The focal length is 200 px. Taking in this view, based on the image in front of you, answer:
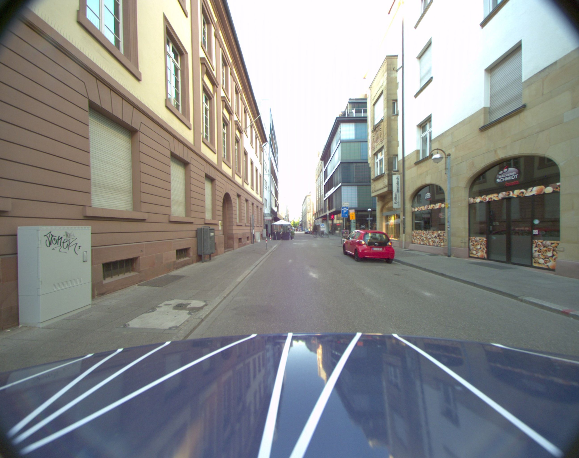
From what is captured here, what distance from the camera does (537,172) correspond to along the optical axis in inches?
331

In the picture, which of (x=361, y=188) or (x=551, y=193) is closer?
(x=551, y=193)

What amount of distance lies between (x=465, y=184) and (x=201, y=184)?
11.3 metres

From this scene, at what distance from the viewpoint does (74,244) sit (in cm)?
347

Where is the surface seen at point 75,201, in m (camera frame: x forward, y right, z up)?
(3.86, -4.09, 0.56)

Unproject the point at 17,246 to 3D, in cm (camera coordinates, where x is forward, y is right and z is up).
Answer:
(288, -386, -22)

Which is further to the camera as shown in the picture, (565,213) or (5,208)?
(565,213)

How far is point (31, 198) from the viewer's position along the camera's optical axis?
126 inches

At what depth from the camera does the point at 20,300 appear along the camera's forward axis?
290cm

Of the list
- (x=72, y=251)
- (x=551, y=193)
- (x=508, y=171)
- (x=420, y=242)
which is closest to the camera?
(x=72, y=251)

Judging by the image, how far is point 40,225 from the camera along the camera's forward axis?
10.9ft

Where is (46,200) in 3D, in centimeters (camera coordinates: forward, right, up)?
(341, -409, 52)

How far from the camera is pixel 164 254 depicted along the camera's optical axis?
6.40 metres

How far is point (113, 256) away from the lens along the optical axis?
461cm

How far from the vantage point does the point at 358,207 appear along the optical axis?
29049 mm

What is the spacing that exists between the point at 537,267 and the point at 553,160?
3.11 metres

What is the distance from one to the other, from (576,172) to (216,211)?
12.6m

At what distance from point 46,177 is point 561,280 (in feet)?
38.5

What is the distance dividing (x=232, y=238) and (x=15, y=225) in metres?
10.8

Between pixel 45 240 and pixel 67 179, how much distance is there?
4.37ft

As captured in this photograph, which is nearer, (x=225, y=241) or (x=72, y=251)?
(x=72, y=251)

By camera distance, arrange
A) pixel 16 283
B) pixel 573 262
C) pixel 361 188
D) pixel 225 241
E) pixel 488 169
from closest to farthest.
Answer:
1. pixel 16 283
2. pixel 573 262
3. pixel 488 169
4. pixel 225 241
5. pixel 361 188

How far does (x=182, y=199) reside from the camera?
26.1 ft
